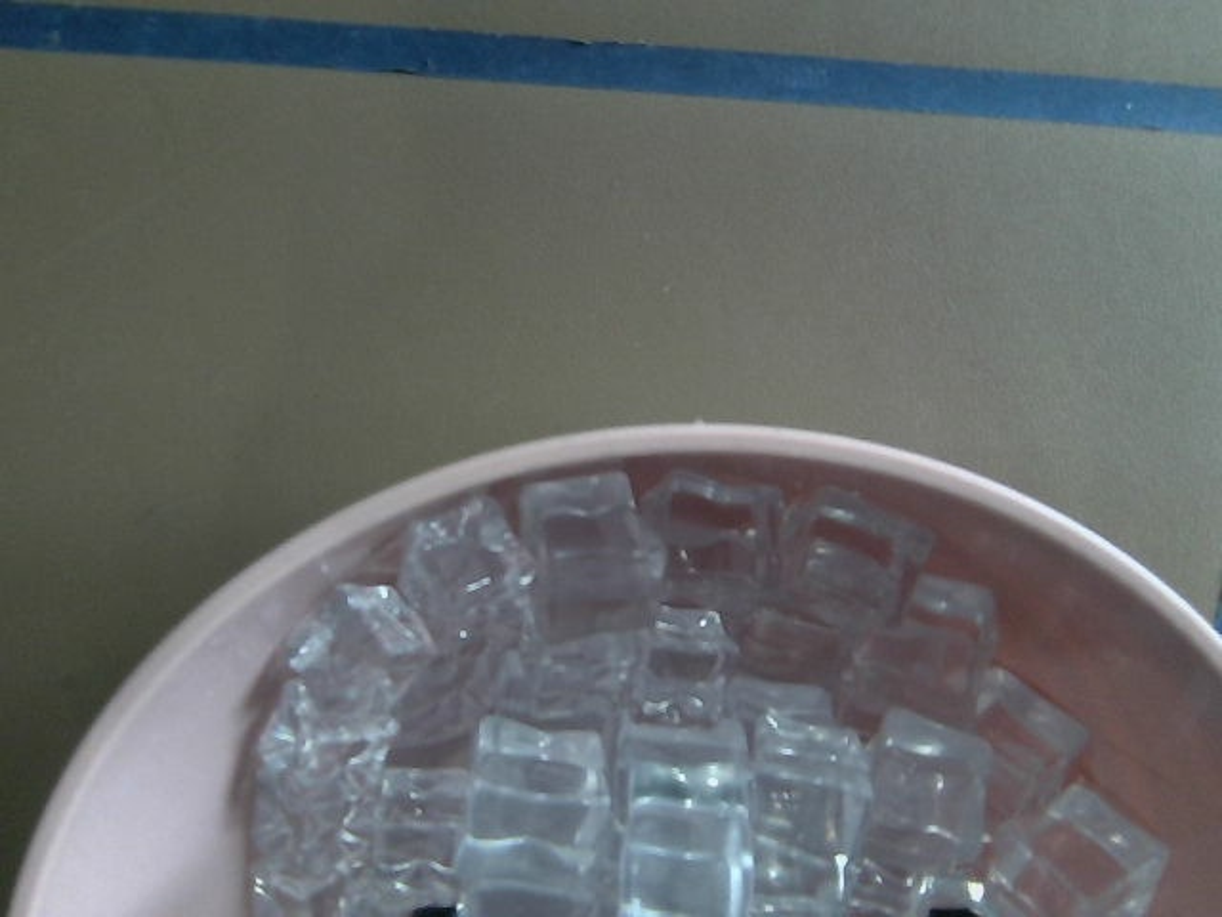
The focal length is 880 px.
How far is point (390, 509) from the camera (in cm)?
11.4
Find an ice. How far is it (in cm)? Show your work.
Pixel: (600, 558)
Edges: (582, 479), (608, 629)
Span in the image = √((608 − 582)² + (629 − 479)²) = 152 px
True span ≈ 2.9 cm
Distance from the camera = focal length × true span / span in the image = 880 × 2.9 / 152 = 16.8 cm
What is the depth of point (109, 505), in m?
0.213
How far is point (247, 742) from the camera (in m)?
0.168
